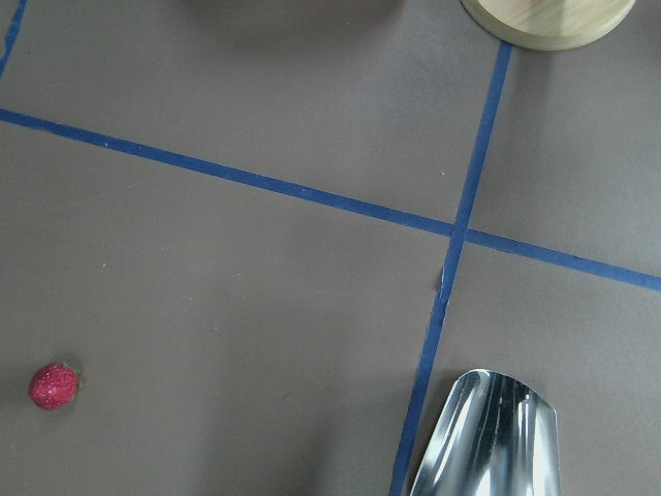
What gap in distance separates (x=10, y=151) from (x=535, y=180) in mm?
420

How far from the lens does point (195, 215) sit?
37.4cm

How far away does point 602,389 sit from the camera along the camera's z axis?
34.2cm

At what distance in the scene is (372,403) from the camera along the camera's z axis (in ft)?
1.144

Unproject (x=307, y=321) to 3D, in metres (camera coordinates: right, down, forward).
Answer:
(-0.018, 0.057, 0.359)

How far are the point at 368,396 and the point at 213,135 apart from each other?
9.24 inches

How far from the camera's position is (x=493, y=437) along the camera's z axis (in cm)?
32.3

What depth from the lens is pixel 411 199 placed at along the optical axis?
0.368 meters

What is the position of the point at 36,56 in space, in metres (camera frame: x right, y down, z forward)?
(-0.248, -0.160, 0.400)

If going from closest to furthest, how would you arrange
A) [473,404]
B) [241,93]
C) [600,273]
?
[473,404] → [600,273] → [241,93]

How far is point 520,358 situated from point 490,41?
248mm

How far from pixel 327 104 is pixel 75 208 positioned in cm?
21.7

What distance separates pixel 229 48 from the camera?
1.286 feet

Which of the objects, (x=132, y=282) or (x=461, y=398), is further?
(x=132, y=282)

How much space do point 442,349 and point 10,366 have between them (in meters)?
0.328

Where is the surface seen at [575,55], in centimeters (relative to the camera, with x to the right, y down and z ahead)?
(19.3, -15.1, 37.7)

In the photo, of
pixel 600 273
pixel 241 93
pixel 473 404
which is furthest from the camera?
pixel 241 93

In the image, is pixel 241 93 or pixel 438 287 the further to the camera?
pixel 241 93

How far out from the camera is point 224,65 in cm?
39.0

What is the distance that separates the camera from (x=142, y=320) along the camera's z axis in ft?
1.197

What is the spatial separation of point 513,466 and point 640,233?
195 millimetres

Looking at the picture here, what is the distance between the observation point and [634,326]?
347mm

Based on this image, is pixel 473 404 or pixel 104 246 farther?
pixel 104 246
